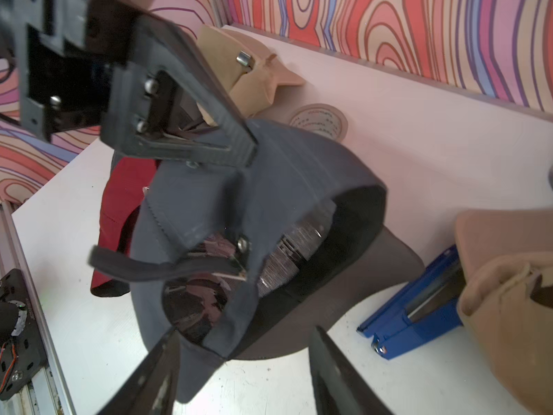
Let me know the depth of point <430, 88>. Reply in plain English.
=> Point <430, 88> sits about 0.441 metres away.
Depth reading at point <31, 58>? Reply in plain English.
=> 0.084 metres, roughly.
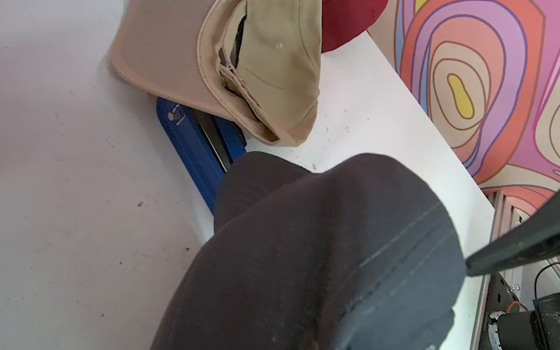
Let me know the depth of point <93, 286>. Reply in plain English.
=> Point <93, 286> sits about 0.270 metres away.
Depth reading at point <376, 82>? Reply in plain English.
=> 0.573 metres, roughly.
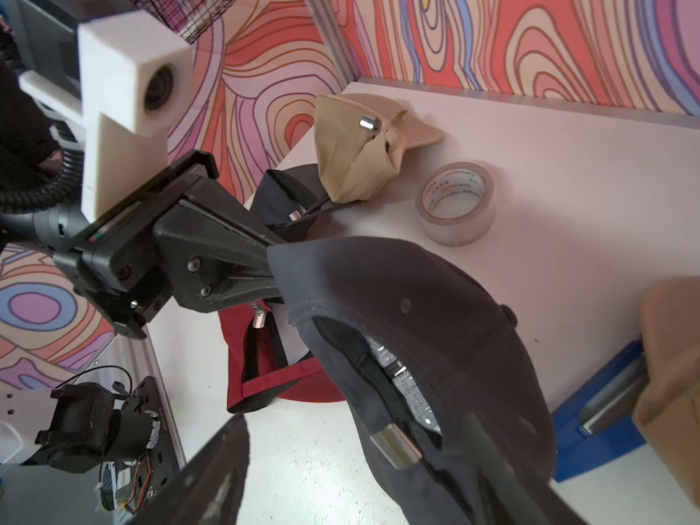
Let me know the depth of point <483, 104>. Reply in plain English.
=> Point <483, 104> sits about 0.495 metres away.
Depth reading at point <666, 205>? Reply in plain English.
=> 0.303 metres, roughly.
